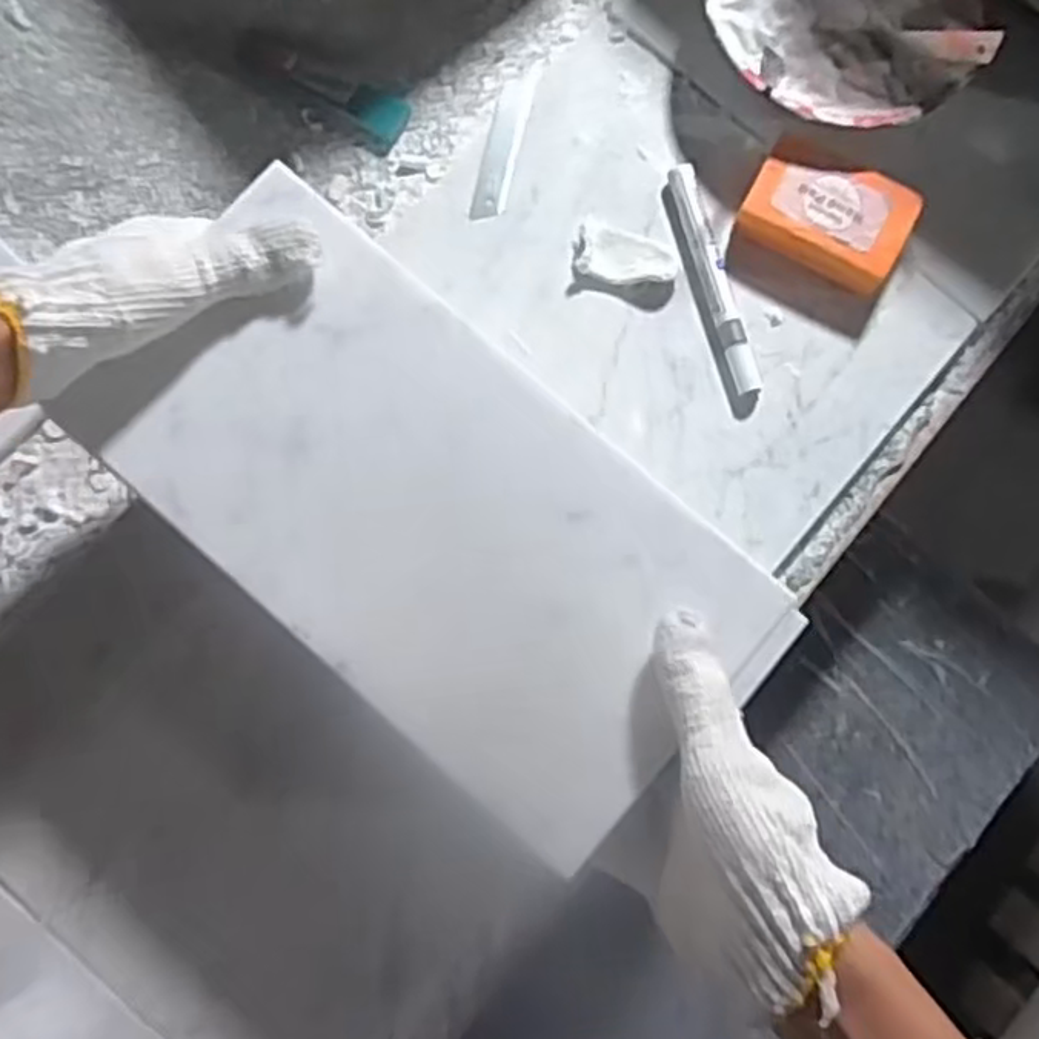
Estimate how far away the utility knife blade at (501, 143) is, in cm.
59.2
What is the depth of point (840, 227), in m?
0.548
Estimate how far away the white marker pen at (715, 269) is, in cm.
56.7
